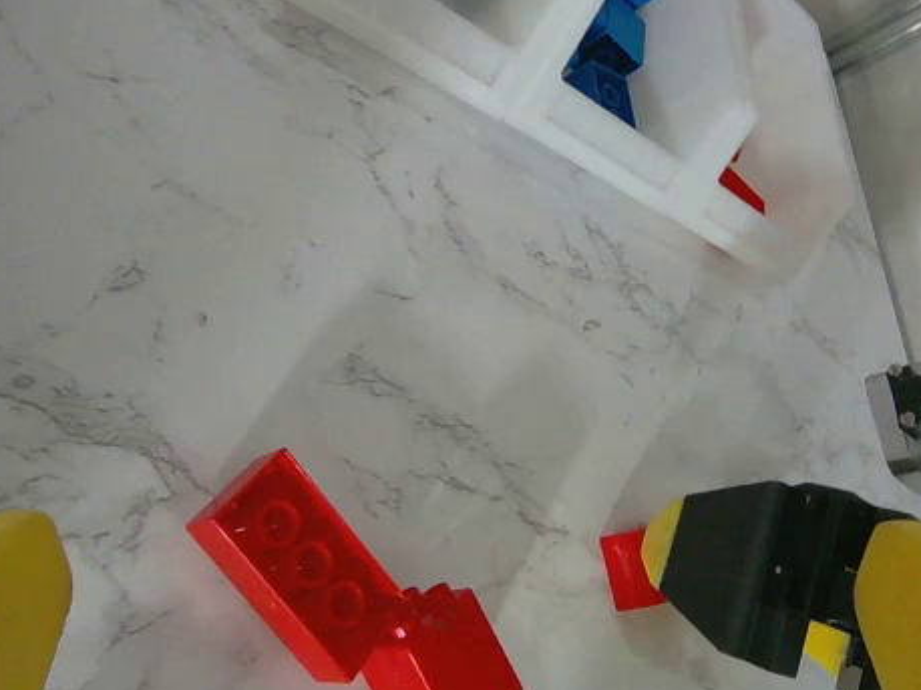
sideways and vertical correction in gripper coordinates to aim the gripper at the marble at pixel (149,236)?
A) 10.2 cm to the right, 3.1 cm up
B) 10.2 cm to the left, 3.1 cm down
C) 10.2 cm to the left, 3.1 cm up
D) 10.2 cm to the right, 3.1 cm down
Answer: B
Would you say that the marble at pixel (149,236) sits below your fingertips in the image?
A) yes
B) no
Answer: B
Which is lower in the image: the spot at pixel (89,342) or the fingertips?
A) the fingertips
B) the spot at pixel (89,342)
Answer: A
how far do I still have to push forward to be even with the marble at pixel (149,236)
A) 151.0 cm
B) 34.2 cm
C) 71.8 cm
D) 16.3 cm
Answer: D
